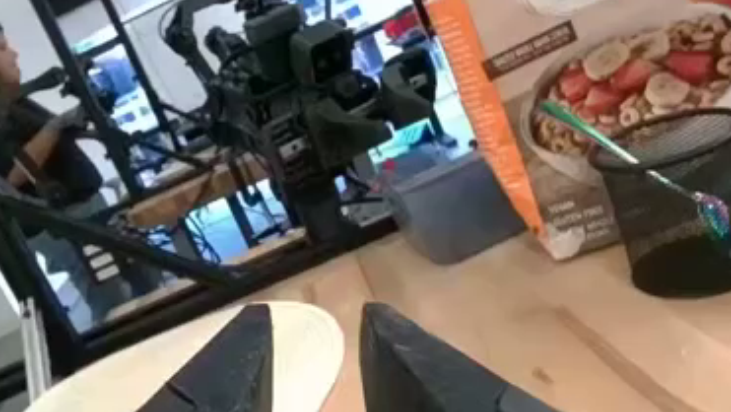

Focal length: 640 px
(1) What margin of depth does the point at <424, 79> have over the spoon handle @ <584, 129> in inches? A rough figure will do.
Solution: 5 inches.
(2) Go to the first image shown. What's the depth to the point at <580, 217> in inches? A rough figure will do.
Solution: 21 inches.
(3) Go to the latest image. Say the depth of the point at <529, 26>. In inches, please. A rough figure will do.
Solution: 20 inches.
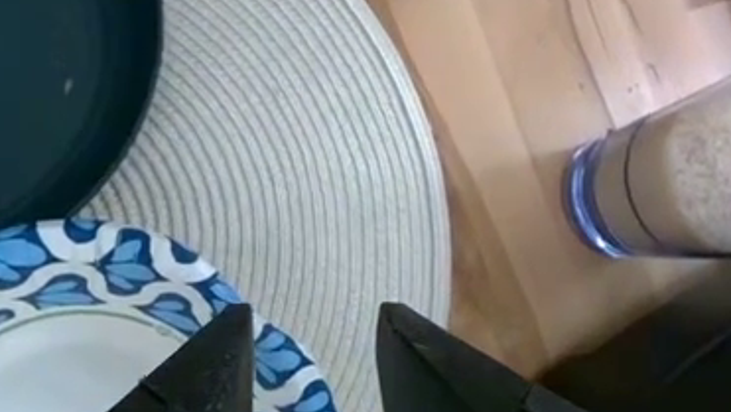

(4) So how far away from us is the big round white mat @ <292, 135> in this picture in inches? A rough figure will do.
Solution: 11 inches.
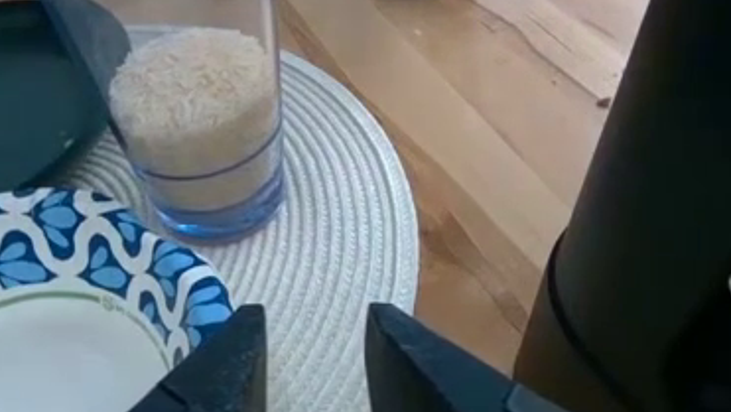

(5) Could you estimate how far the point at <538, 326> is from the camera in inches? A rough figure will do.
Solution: 8 inches.
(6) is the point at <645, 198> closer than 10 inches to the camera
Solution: Yep.
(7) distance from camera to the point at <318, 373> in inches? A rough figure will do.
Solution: 9 inches.
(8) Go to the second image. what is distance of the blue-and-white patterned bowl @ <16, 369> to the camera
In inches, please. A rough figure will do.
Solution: 9 inches.
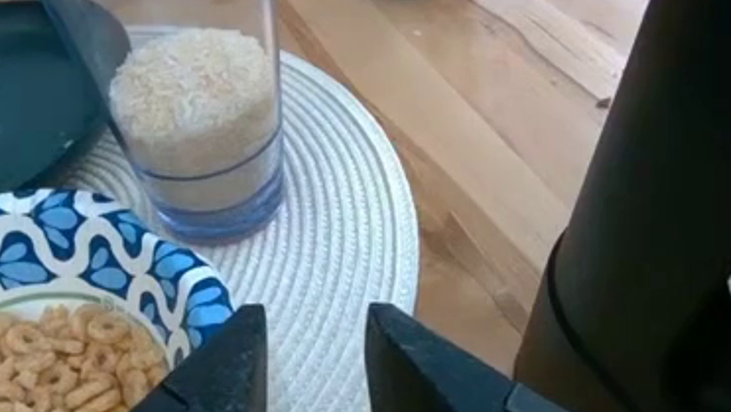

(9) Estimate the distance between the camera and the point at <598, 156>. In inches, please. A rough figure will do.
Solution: 6 inches.
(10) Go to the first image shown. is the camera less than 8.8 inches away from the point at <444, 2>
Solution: Nope.
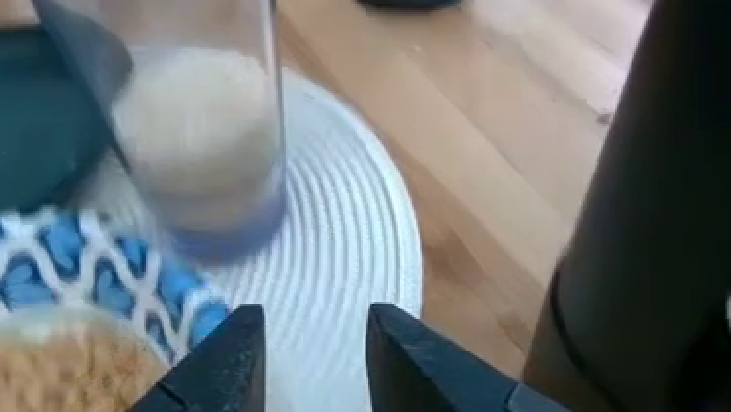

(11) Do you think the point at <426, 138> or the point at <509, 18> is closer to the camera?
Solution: The point at <426, 138>.
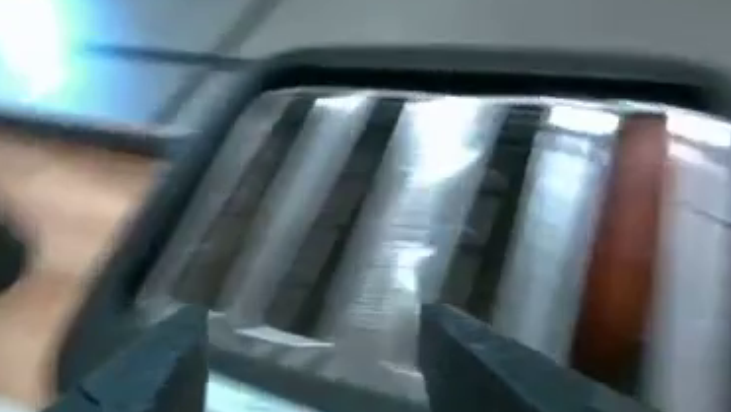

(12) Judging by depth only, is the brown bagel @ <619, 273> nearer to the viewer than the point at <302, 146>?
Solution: Yep.
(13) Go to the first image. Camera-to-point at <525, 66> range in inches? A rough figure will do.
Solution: 20 inches.
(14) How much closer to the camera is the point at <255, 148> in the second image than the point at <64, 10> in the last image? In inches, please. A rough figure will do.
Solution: 91 inches.
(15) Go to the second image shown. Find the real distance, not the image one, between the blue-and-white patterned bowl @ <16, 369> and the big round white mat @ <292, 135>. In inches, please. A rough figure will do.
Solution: 6 inches.
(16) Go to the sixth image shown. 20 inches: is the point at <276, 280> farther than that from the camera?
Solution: Nope.
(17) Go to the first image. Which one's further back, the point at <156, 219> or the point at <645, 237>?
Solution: The point at <156, 219>.
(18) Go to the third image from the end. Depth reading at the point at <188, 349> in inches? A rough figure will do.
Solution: 8 inches.
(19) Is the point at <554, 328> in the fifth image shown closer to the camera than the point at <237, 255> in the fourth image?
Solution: Yep.
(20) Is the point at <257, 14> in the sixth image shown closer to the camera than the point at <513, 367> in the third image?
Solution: Nope.
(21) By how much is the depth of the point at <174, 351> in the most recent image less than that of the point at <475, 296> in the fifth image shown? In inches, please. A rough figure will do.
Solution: 7 inches.
